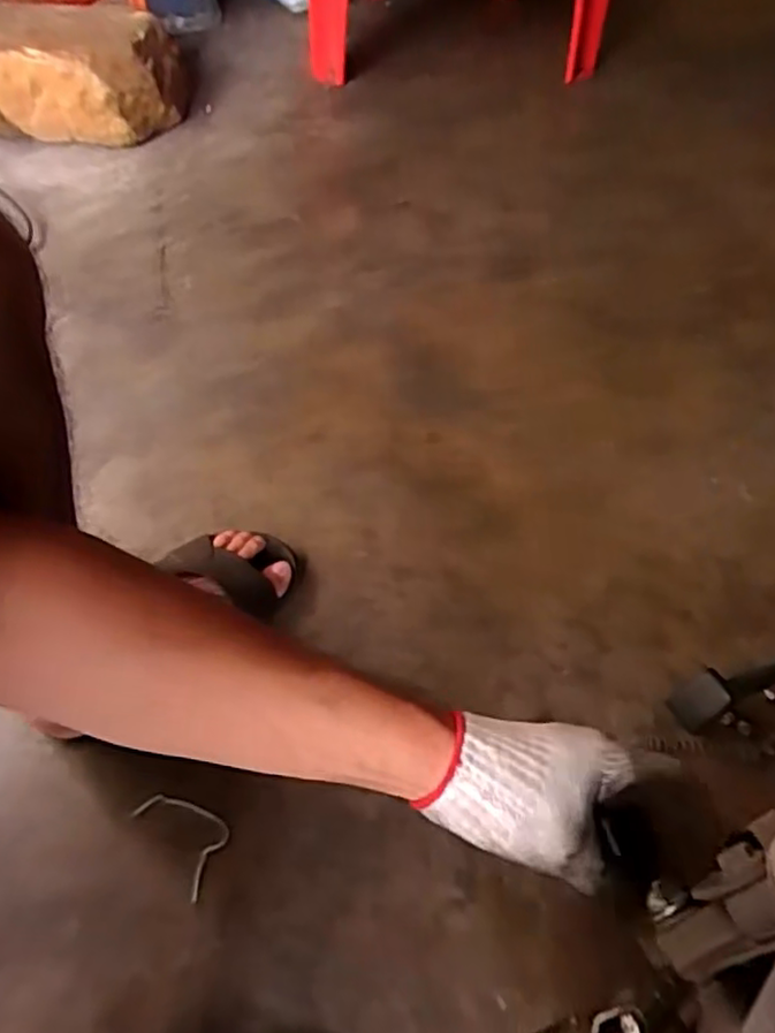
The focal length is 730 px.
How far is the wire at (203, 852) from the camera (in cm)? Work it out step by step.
Edges: (135, 808), (199, 902)
Actual size ≈ 9.2 cm
Apparent size = √((199 - 135)² + (902 - 808)²) = 114 px
Distance from the camera = focal length · actual size / apparent size = 730 · 9.2 / 114 = 58.9 cm
